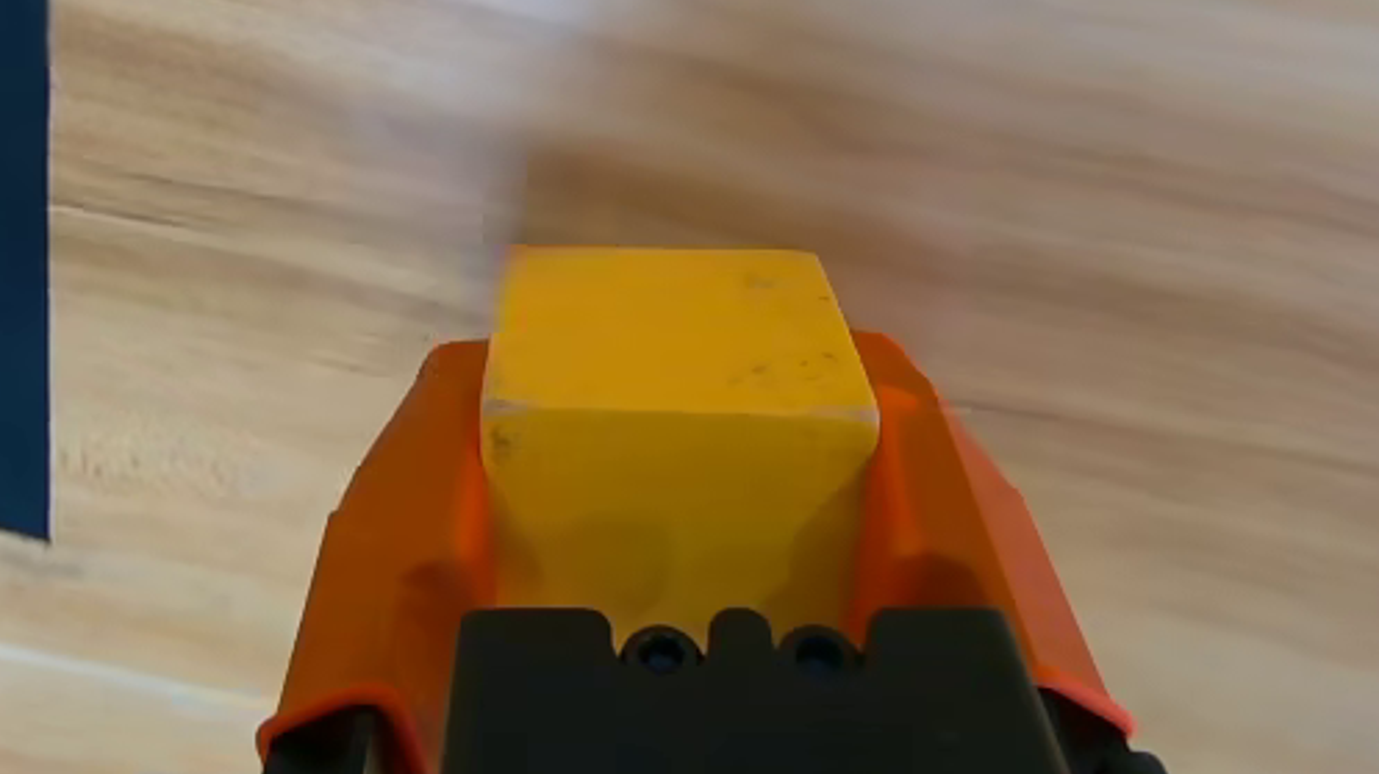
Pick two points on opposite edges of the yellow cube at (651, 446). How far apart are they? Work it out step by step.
Physical size ≈ 4.2 cm
Edges: (484, 446), (878, 446)
Size in pixels = 878 - 484 = 394 px
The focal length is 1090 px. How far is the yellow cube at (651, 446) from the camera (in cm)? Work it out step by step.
Depth = focal length * physical size / size in pixels = 1090 * 4.2 / 394 = 11.6 cm
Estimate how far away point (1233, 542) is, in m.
0.180
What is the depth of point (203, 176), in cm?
16.3
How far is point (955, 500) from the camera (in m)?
0.107
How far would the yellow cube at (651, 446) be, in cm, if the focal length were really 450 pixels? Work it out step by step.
Depth = focal length * physical size / size in pixels = 450 * 4.2 / 394 = 4.8 cm
